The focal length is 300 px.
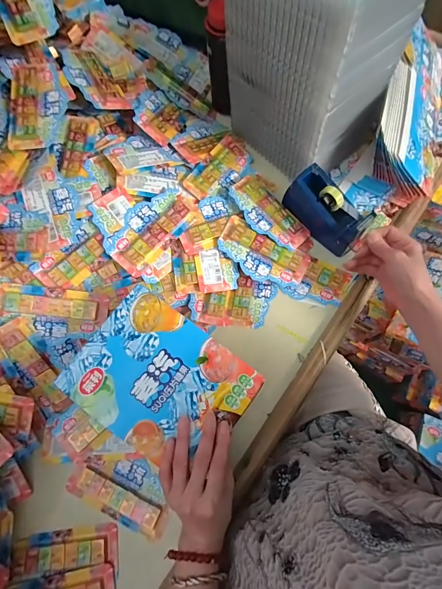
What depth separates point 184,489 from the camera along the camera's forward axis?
0.321 meters

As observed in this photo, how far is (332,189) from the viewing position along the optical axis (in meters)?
0.442

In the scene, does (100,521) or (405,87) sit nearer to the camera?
(100,521)

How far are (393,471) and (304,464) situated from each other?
123mm

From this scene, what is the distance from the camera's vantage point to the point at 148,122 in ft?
1.603

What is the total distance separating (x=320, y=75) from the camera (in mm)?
359

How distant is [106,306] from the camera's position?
0.446 metres

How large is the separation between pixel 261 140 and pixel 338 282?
282mm

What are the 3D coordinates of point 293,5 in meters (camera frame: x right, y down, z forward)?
(0.079, -0.314, 0.329)

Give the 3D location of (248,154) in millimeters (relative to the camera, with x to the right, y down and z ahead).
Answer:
(51, -256, 553)

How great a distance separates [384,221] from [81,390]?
51.9 cm

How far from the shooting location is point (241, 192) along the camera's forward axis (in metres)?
0.498

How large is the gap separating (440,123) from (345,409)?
0.527 metres

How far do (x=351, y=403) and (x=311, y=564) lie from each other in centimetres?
26.9

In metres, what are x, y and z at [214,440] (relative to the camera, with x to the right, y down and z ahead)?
(-0.007, 0.164, 0.338)

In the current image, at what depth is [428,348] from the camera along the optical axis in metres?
0.381

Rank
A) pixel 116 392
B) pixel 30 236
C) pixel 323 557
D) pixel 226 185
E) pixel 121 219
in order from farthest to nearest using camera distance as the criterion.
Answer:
pixel 226 185 → pixel 121 219 → pixel 30 236 → pixel 116 392 → pixel 323 557

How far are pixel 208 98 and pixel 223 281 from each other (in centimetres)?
40.3

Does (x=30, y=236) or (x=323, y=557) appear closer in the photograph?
(x=323, y=557)

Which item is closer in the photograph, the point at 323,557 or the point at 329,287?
the point at 323,557

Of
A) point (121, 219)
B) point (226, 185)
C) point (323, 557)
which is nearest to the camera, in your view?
point (323, 557)

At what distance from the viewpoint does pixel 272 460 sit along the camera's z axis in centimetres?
41.8

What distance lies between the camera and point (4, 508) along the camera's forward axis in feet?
1.301
